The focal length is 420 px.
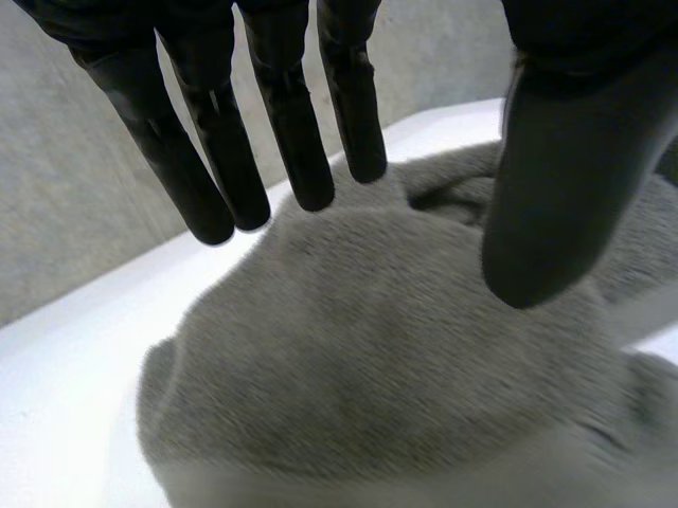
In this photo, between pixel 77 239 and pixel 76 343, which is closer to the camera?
pixel 76 343

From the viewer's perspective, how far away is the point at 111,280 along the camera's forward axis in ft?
2.028

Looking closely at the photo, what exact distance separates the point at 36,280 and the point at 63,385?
0.299 metres

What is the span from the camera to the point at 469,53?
1082 millimetres

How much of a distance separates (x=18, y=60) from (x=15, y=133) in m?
0.098

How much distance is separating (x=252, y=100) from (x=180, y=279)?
0.393 metres

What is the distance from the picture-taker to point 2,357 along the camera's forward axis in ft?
1.619

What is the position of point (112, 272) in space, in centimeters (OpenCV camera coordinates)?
(-35.6, 2.4, 64.7)

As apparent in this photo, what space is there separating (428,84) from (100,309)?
0.866 m

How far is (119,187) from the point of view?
0.656m

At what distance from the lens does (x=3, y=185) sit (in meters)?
0.572

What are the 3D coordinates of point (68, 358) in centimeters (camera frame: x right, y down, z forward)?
(-29.1, 10.8, 44.1)

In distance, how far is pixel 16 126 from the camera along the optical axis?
57.0cm

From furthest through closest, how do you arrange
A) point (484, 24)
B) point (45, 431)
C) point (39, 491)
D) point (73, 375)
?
1. point (484, 24)
2. point (73, 375)
3. point (45, 431)
4. point (39, 491)

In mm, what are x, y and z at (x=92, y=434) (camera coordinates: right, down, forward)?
(-189, 135, 314)

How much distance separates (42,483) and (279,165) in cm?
63.3

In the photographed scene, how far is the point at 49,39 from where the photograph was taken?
1.894 feet

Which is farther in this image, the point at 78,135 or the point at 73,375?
the point at 78,135

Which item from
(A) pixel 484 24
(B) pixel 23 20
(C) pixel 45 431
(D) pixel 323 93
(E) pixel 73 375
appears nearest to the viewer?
(C) pixel 45 431

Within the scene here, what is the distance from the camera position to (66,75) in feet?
1.948

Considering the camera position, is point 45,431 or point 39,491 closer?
point 39,491

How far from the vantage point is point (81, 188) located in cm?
62.6

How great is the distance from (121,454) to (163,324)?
6.80 inches
